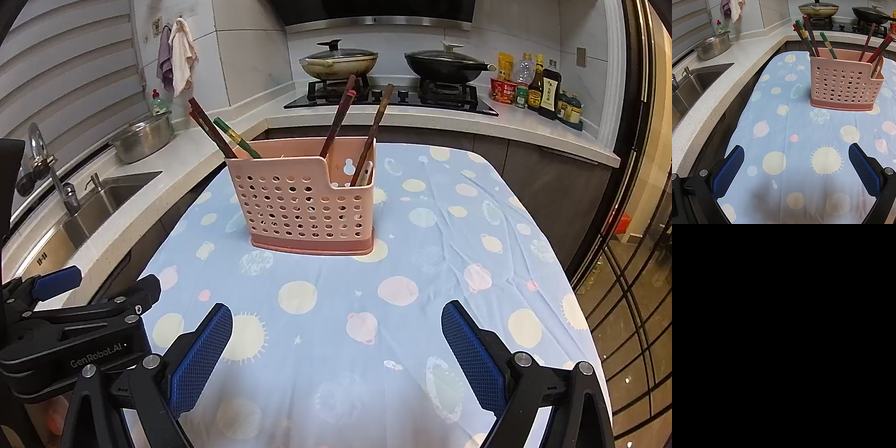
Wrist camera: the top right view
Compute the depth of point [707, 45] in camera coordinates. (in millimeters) 588 mm
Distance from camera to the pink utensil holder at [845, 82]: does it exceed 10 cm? Yes
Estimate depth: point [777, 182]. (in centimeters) 22.9 cm
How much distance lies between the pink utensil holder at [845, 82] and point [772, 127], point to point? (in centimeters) 20.4 cm
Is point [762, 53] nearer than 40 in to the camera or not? Yes
